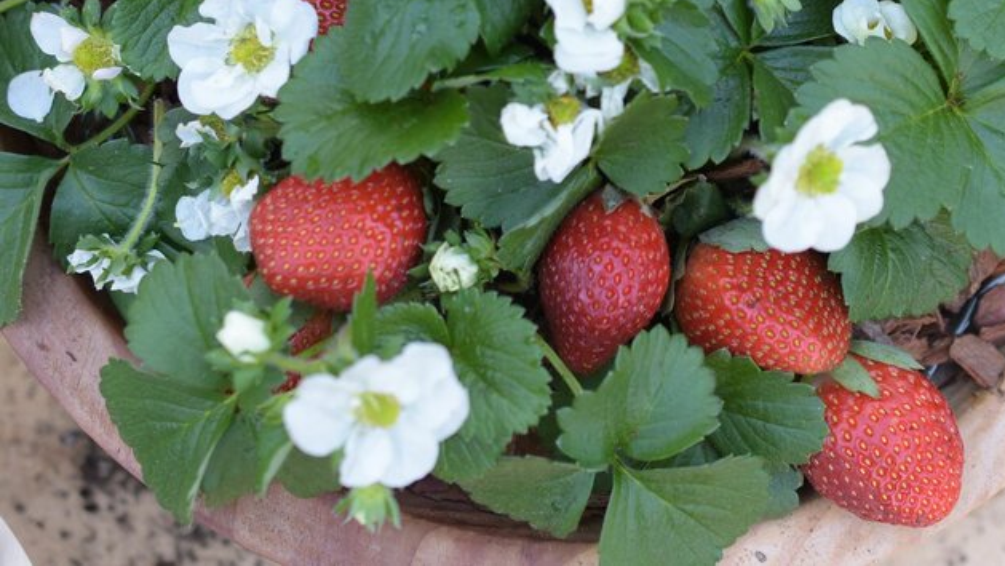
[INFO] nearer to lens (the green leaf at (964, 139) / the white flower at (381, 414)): The white flower.
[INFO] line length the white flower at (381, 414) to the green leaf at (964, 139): 13 centimeters.
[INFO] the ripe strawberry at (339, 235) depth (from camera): 38 centimeters.
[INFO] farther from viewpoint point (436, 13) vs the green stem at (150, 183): The green stem at (150, 183).
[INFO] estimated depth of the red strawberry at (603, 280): 38 centimeters.
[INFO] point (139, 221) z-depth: 41 centimeters.
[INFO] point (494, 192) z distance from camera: 38 centimeters.
